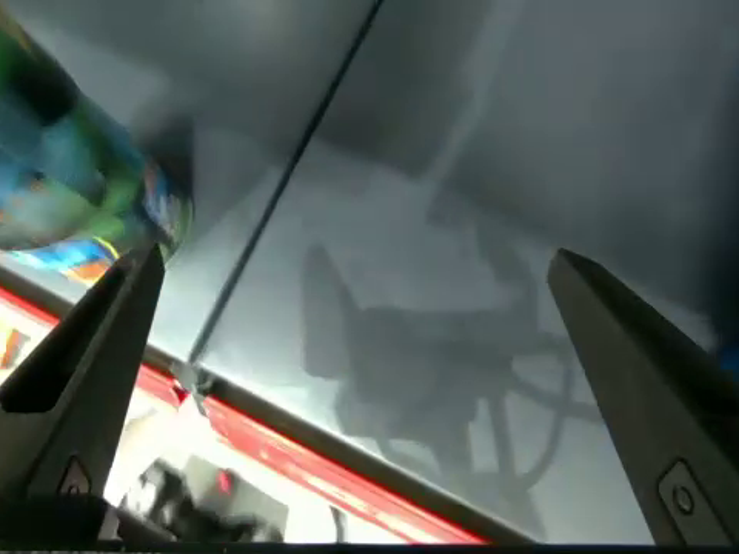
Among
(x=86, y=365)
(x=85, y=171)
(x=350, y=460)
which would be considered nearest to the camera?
(x=86, y=365)

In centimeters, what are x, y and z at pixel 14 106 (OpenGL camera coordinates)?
(-8.9, 4.3, -11.7)

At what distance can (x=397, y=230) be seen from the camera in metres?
0.236

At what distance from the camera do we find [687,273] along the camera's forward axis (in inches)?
9.07

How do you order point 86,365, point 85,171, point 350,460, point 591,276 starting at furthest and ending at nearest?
1. point 350,460
2. point 85,171
3. point 591,276
4. point 86,365

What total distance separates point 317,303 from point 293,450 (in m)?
0.066

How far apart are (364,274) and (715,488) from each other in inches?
6.58

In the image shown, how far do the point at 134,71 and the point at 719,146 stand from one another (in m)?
0.286

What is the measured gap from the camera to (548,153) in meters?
0.244

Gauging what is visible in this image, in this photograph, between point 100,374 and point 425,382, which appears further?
point 425,382

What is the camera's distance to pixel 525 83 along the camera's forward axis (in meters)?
0.252

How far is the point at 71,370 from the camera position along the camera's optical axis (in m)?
0.081

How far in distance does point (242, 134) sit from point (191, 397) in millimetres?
131

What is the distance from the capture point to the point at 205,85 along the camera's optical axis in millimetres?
251

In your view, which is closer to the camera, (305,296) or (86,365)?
(86,365)

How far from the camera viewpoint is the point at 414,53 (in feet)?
0.844

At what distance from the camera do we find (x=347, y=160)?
244 mm

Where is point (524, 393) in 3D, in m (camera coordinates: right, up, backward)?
(0.064, -0.049, -0.219)

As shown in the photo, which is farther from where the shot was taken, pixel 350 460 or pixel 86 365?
pixel 350 460

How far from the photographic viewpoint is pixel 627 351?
9.5 cm

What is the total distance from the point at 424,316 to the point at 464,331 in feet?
0.061

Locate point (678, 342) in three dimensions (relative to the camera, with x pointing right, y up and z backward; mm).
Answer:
(53, -11, -92)

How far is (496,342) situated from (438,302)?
3.0 cm
